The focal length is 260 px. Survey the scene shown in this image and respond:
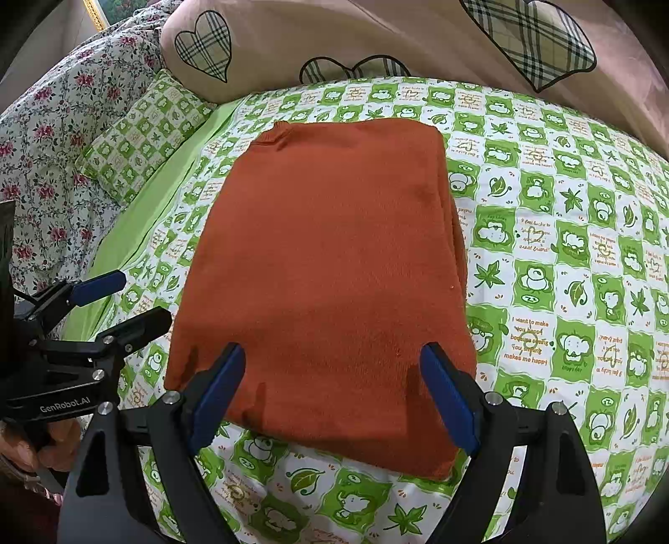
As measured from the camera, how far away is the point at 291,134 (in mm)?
269

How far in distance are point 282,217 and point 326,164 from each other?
7.4 centimetres

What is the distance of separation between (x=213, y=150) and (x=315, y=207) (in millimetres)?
317

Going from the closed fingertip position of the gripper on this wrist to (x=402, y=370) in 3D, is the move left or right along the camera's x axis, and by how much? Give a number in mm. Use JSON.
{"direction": "right", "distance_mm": 39}

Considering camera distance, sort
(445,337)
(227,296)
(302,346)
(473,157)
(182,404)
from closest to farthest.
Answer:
(182,404)
(445,337)
(302,346)
(227,296)
(473,157)

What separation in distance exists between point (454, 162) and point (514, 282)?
13.2 cm

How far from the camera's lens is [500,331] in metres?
0.152

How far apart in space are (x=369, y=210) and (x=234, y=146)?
1.009ft

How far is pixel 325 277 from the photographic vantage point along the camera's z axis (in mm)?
170

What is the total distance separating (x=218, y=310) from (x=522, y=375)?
22.6cm

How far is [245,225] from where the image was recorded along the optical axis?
0.679 ft

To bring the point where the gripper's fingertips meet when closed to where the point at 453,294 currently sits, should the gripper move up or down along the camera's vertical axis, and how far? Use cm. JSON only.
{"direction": "up", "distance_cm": 2.6}

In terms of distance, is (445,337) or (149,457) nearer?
(445,337)

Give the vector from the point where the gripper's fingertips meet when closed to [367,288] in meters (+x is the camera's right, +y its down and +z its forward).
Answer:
(0.021, -0.029, 0.029)

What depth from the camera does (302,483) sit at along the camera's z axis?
0.447 feet

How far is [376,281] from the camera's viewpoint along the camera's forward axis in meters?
0.159

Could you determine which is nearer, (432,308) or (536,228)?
(432,308)

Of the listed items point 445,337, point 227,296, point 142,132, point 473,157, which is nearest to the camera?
point 445,337

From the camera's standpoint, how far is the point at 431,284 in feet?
0.484

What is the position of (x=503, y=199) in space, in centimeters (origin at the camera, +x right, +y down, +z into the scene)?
(15.9, -7.1, 19.2)

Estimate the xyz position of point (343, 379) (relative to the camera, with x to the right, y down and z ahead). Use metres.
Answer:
(0.007, 0.061, 0.144)

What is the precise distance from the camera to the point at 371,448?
125mm

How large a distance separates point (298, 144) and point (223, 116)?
349 mm

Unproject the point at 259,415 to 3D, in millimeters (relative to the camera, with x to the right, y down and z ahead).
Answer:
(-48, 93, 150)

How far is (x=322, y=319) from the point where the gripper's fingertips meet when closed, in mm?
32

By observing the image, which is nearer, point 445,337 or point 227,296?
point 445,337

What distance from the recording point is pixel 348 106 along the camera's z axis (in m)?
0.304
